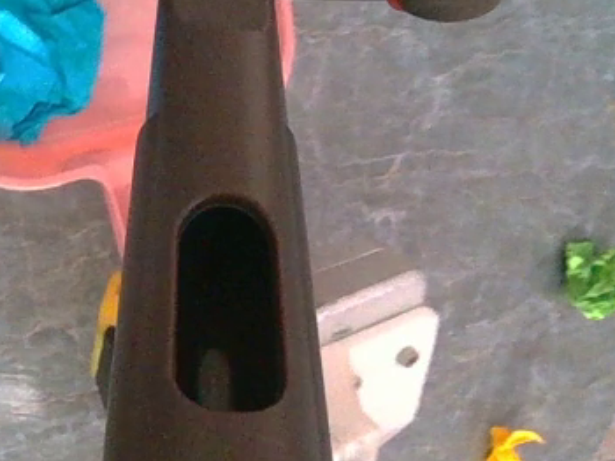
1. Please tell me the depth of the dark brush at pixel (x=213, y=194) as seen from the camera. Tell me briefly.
About 8.4 cm.
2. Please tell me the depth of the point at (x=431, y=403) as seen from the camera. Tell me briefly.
About 46.1 cm.
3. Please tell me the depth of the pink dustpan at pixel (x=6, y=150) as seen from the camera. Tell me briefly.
About 23.4 cm.
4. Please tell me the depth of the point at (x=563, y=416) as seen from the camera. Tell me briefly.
About 56.9 cm.
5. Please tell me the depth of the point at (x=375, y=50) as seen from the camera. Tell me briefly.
About 34.0 cm.
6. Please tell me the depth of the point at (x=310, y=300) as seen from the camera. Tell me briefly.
About 8.3 cm.
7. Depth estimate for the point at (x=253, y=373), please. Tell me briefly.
The point at (x=253, y=373) sits about 7.5 cm away.
